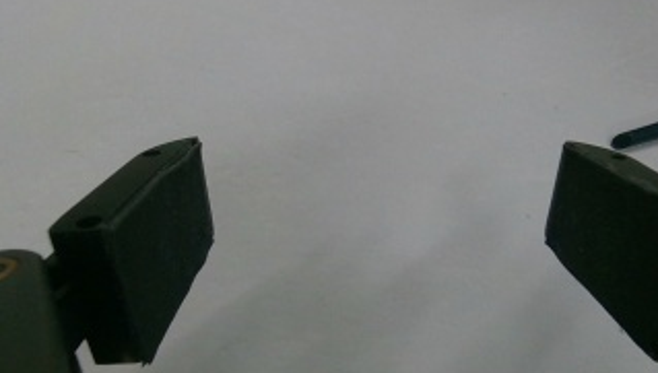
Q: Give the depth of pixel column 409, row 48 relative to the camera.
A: about 0.179 m
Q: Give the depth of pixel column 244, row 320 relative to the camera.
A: about 0.121 m
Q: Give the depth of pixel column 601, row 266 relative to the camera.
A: about 0.083 m
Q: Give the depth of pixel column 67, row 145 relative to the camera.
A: about 0.157 m
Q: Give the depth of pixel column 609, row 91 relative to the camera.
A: about 0.163 m
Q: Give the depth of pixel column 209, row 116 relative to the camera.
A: about 0.162 m
